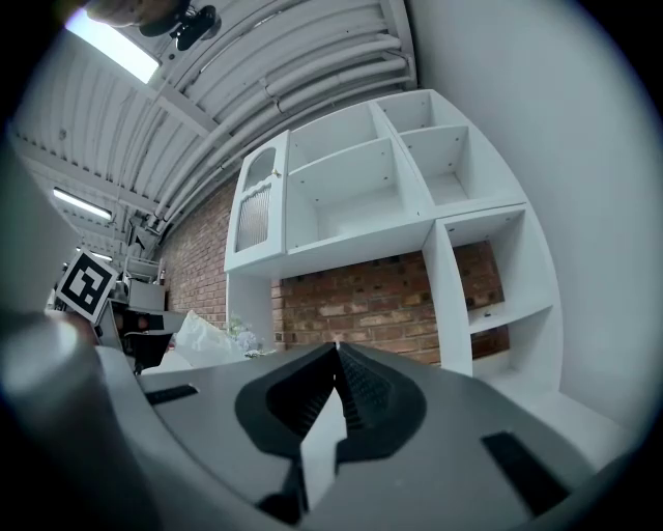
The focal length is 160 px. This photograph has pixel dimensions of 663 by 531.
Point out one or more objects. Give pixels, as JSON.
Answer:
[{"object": "tissue", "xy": [197, 334]}]

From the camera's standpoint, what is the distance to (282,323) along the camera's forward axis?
750mm

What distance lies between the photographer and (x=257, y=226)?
1.656ft

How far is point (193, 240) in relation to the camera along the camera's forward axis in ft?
4.634

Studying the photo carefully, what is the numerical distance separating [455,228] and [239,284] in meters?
0.737

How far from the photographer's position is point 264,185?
1.743 feet

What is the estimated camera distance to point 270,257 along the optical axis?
0.446 m

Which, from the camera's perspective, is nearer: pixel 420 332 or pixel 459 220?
pixel 459 220

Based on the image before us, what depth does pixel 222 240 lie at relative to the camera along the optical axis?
1.127 meters

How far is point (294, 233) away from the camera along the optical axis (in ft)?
1.650

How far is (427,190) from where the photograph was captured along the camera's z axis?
1.077ft

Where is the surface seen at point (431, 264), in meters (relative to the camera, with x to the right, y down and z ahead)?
(0.290, -0.005, 0.425)

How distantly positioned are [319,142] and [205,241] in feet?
4.509

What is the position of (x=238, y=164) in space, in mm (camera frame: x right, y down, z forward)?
(-1011, -1081, 1328)

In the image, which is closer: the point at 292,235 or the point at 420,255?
the point at 292,235

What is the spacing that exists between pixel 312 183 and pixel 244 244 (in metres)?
0.345

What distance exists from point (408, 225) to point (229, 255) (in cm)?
60.2

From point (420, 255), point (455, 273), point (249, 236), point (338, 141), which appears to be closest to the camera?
point (455, 273)
